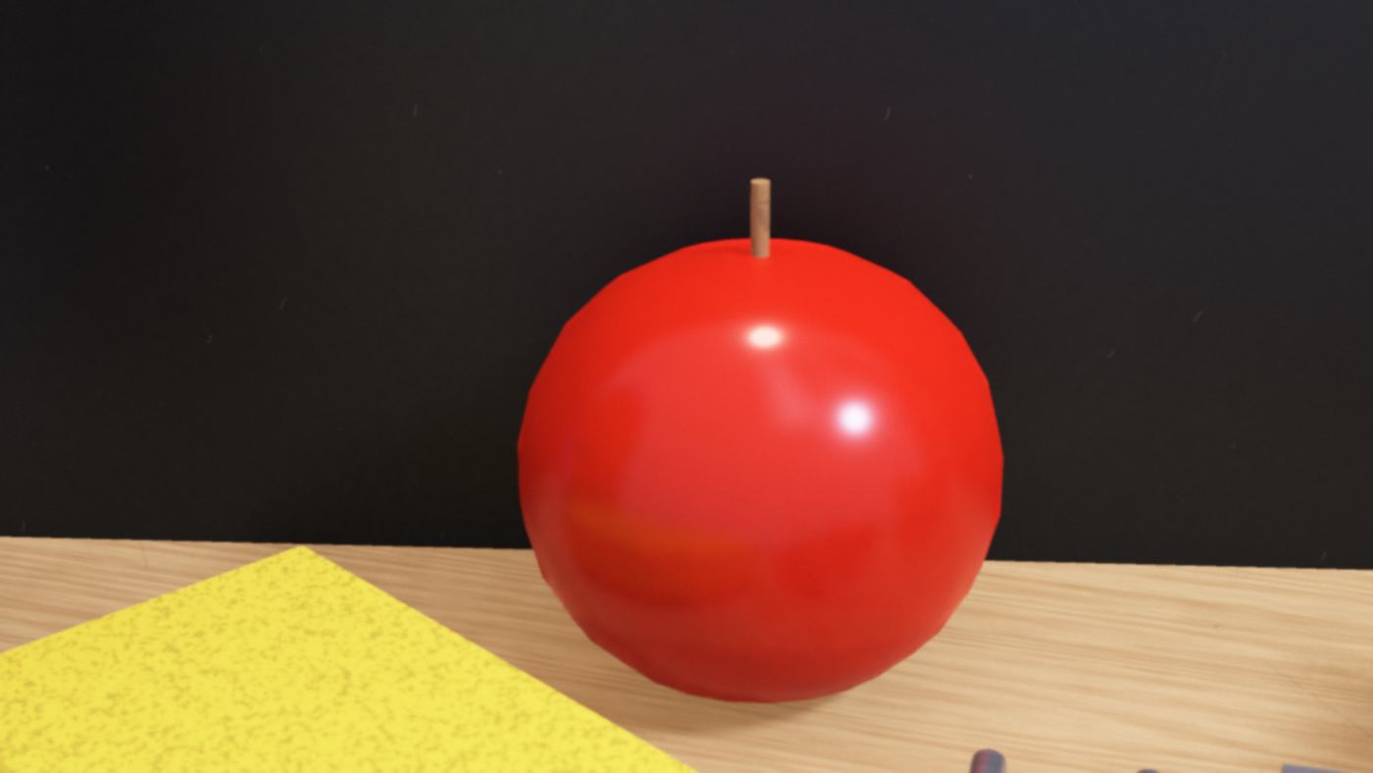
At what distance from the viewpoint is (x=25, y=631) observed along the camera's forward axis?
284mm

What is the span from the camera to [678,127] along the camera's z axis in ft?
0.921

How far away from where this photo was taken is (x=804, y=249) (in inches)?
10.01

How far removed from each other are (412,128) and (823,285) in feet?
0.253

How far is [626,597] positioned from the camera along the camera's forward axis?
23.8 cm

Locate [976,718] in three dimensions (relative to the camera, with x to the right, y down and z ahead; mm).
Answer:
(40, 46, 257)

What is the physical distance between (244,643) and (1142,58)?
5.94 inches

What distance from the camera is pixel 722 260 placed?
0.815ft

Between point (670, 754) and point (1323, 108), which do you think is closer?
point (670, 754)

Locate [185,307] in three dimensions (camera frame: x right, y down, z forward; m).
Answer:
(-0.080, -0.013, 0.297)

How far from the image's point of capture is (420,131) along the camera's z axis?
0.931 feet

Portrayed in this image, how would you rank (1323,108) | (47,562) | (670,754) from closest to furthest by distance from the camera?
(670,754) → (1323,108) → (47,562)

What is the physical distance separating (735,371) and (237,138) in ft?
0.327

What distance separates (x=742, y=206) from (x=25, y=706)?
0.420 ft

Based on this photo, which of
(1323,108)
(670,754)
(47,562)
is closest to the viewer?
(670,754)

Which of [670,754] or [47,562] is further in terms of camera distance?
[47,562]

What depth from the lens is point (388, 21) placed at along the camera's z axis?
0.912 ft

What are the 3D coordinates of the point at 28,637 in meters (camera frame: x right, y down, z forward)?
(-0.099, 0.038, 0.282)

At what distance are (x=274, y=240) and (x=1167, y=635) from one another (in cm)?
15.0

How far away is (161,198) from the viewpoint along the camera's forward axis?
291 mm

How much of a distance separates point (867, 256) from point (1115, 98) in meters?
0.043

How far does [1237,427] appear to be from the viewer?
0.291 metres
